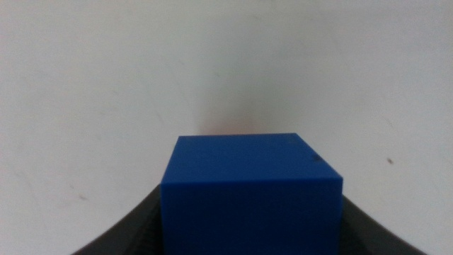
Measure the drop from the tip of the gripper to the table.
around 13.9 cm
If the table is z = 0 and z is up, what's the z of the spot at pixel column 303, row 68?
around 0.0 cm
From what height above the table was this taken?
around 25.8 cm
